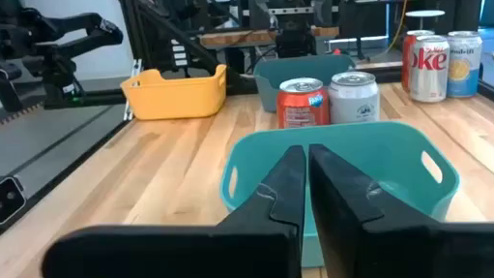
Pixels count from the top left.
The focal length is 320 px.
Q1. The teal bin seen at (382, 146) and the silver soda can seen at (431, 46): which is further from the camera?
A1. That's the silver soda can.

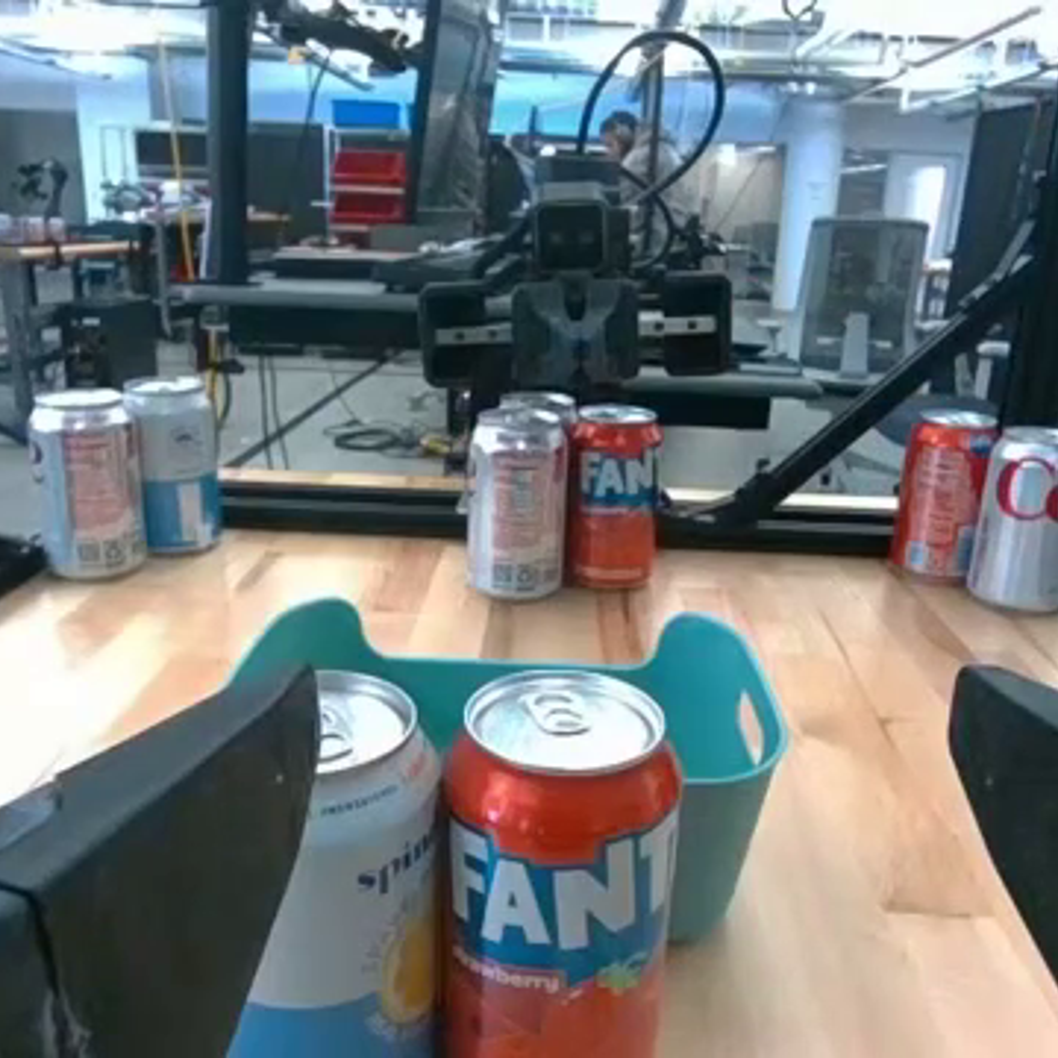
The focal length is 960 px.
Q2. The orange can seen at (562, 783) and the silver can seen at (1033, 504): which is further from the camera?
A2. That's the silver can.

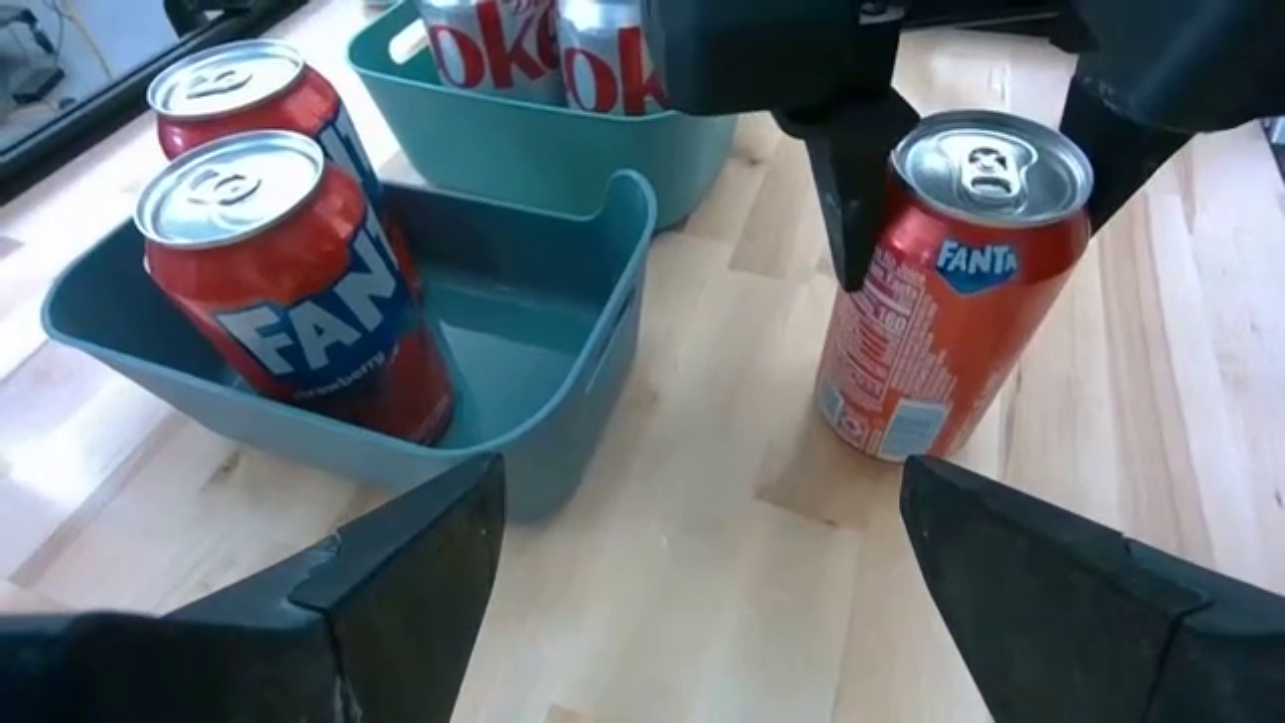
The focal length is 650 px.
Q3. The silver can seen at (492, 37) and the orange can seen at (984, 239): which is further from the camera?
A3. That's the silver can.

